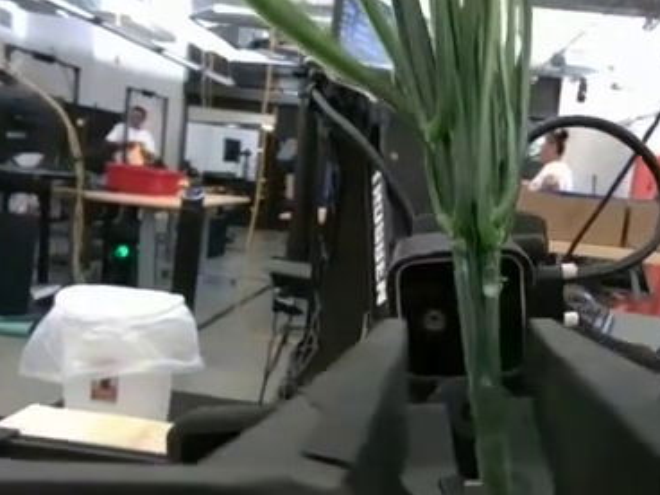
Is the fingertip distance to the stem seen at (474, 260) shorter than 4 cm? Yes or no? yes
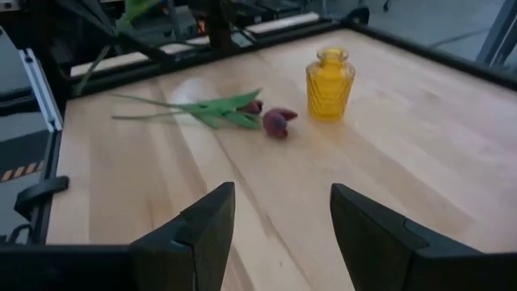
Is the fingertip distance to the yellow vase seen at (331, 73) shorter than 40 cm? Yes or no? yes
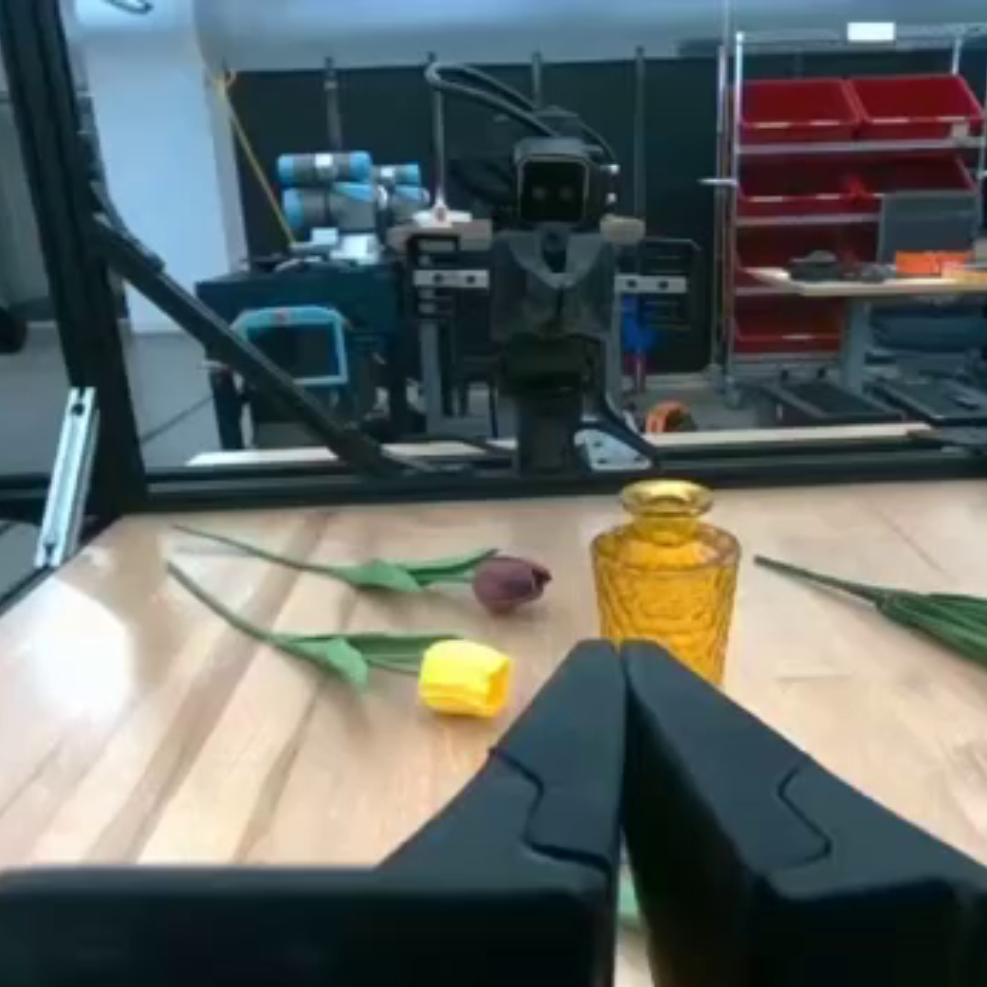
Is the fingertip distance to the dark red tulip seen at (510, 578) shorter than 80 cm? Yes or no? yes
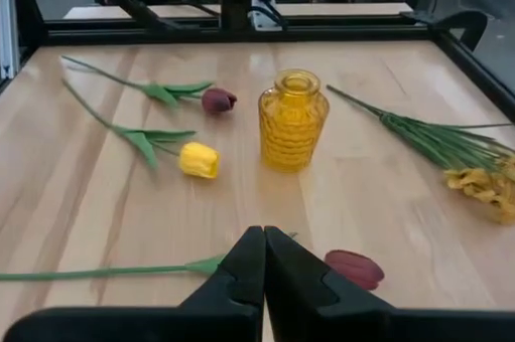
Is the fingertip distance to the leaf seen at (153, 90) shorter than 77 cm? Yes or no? yes
